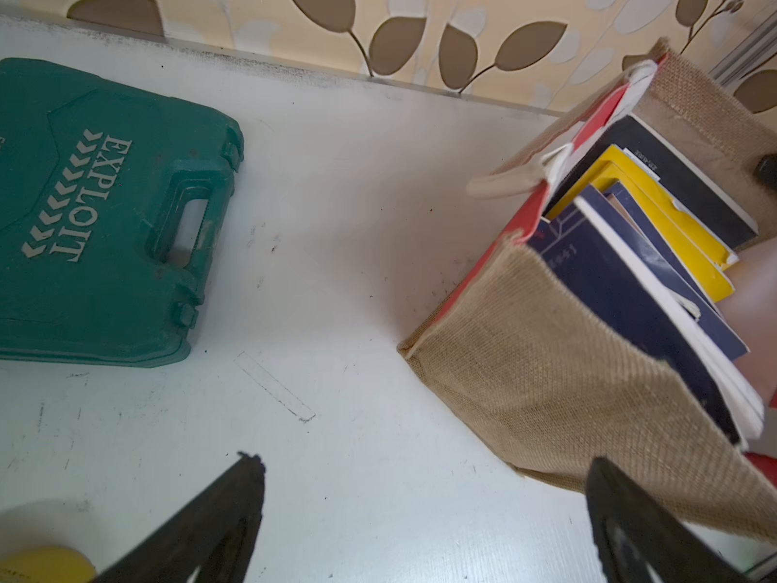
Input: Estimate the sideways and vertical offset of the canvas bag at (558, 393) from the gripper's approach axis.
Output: right: 7.2 centimetres and down: 3.9 centimetres
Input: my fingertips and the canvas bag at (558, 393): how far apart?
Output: 10.8 centimetres
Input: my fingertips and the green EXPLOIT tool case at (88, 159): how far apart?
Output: 37.7 centimetres
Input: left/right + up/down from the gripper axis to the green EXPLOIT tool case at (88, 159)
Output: left: 29.0 centimetres and up: 5.6 centimetres
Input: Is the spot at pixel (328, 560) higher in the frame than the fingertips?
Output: no
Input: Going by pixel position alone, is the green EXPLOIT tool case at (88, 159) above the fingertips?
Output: yes
